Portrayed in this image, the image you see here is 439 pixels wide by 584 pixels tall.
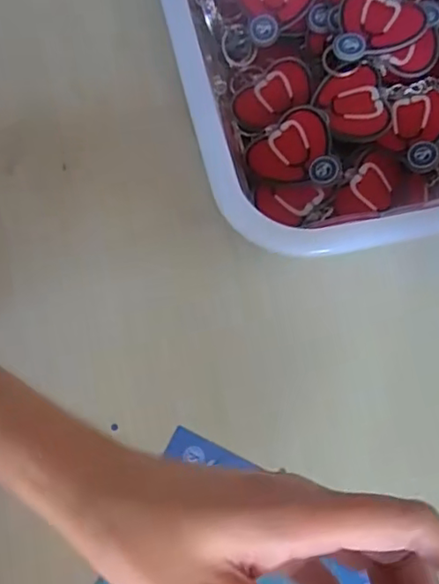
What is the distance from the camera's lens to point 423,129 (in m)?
0.353

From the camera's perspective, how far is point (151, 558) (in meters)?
0.186

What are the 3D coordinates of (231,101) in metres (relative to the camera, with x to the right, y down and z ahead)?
(0.008, -0.118, 0.391)

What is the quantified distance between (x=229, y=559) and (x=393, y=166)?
10.10 inches

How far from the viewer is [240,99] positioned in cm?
38.9

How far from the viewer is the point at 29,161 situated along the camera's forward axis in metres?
0.386

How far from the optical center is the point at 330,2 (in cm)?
39.1

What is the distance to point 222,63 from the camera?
1.331ft

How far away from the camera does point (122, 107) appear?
1.302 ft

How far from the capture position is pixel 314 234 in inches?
11.51

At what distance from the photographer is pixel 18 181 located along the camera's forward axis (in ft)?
1.264

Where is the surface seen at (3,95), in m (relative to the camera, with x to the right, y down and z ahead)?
(-0.140, -0.125, 0.405)

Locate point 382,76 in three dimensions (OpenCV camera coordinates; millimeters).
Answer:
(97, -126, 369)
